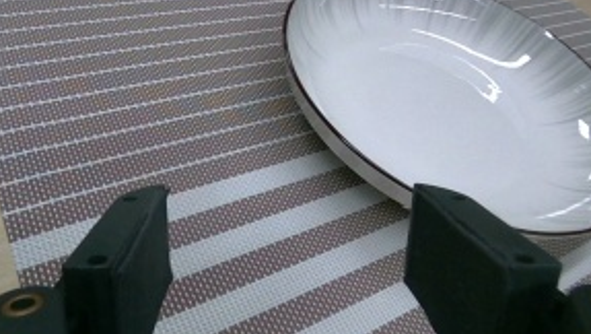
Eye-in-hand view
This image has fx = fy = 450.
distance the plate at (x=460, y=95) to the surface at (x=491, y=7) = 6.3 centimeters
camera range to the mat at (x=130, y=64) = 21.7 centimeters
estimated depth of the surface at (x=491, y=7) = 28.7 centimeters
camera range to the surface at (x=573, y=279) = 20.9 centimeters
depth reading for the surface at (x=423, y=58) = 27.7 centimeters
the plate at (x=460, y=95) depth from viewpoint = 27.0 centimeters
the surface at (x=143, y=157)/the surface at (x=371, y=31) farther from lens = the surface at (x=371, y=31)
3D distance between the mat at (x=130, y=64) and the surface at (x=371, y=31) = 14.1 centimeters
